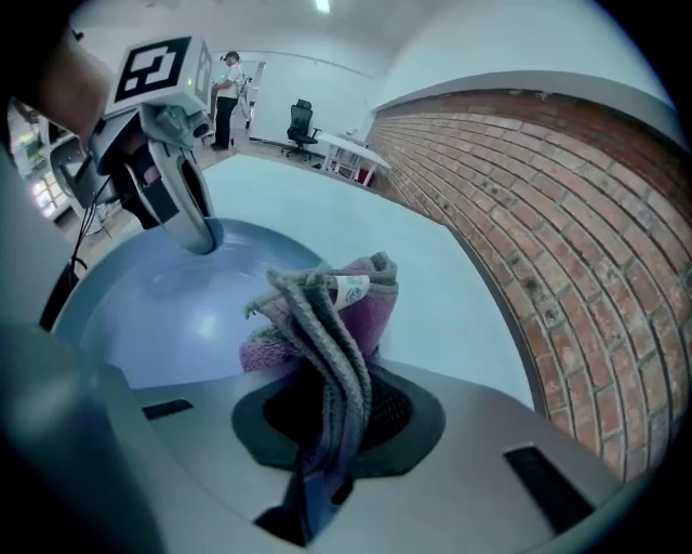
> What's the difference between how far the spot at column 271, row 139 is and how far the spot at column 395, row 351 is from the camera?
It's 248.1 cm farther away.
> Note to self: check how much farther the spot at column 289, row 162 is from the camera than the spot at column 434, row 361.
The spot at column 289, row 162 sits 22.1 cm further back.
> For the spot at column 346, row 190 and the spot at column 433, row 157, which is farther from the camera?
The spot at column 433, row 157 sits farther back.
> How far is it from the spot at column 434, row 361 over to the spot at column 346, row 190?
My estimate is 38.2 cm.
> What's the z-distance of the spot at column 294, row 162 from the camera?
39.2 cm from the camera.
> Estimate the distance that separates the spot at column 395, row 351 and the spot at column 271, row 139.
Approximately 413.5 cm.
